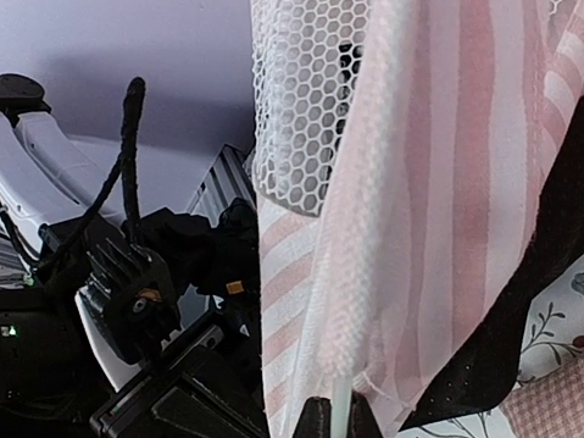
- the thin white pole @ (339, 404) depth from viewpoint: 7.9 centimetres
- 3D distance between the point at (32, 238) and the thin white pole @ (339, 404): 30.9 centimetres
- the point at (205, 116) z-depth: 57.9 centimetres
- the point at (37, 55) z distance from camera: 43.5 centimetres
